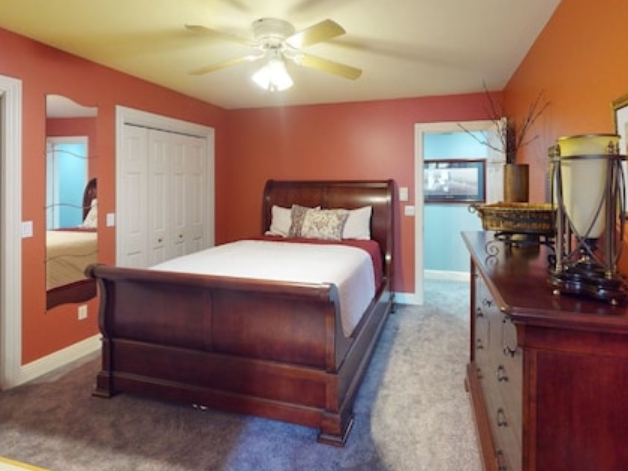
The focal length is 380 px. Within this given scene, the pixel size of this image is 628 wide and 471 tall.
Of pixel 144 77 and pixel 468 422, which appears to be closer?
pixel 468 422

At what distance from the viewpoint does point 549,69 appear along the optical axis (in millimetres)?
2231

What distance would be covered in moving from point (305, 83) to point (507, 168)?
7.55 feet

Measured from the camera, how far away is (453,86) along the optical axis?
380 cm

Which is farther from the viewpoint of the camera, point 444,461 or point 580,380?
point 444,461

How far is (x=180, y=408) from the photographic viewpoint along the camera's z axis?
2443 mm

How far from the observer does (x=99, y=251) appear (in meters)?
3.55

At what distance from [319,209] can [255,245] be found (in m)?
1.02

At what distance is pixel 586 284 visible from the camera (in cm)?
102

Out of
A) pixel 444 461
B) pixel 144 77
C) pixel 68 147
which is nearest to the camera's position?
pixel 444 461

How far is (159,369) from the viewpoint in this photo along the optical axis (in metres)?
2.45

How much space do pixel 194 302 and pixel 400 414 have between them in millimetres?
1406

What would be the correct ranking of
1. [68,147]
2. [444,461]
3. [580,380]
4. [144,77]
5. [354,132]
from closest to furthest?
1. [580,380]
2. [444,461]
3. [68,147]
4. [144,77]
5. [354,132]

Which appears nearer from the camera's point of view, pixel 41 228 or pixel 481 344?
pixel 481 344

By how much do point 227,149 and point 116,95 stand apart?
5.61 ft

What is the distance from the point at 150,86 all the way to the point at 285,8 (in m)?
2.22

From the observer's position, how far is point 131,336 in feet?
8.30

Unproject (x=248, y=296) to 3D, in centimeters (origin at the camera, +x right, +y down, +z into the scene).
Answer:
(-36, 34, 223)

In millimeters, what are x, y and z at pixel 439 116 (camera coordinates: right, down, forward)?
(1437, -1349, 4181)

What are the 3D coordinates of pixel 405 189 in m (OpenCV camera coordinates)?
(1.08, -0.53, 4.35)

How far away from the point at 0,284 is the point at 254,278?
1.86 meters

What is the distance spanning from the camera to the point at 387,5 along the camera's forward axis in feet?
7.15

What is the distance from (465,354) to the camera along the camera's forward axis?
121 inches
